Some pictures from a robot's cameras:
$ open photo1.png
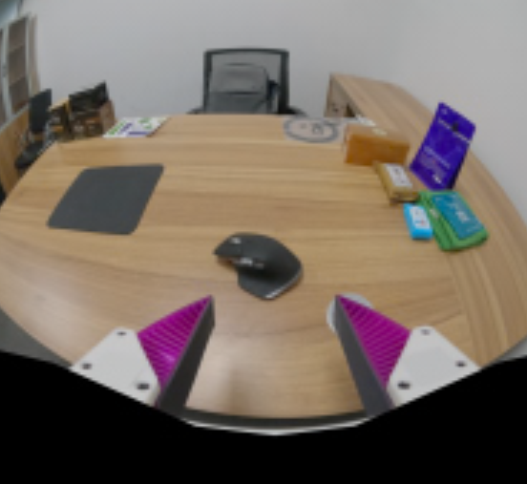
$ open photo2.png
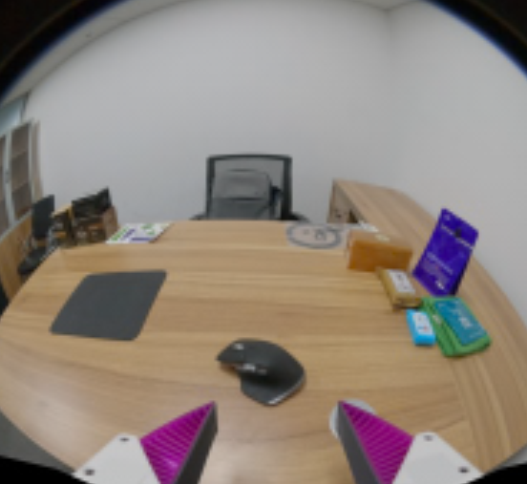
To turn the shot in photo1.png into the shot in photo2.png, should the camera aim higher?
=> yes
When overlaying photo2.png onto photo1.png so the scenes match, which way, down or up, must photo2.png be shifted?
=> up
